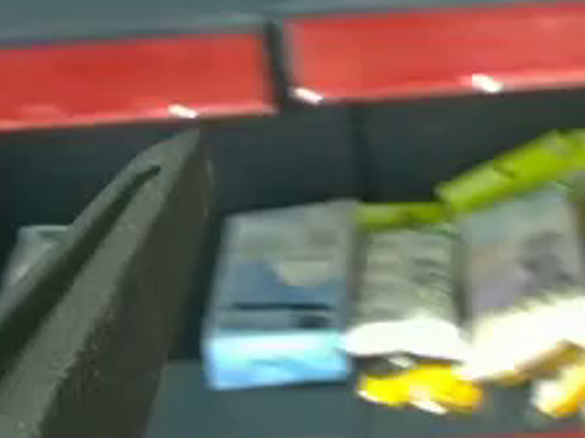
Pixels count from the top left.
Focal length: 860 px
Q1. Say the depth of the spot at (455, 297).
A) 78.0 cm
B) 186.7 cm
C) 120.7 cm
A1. A)

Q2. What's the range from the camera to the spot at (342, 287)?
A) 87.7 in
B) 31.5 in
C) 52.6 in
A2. B)

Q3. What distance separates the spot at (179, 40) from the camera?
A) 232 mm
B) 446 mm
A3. B)

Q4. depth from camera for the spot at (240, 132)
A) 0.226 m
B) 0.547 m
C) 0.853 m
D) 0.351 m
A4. C)

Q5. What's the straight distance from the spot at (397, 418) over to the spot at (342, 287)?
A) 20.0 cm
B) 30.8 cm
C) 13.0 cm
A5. C)

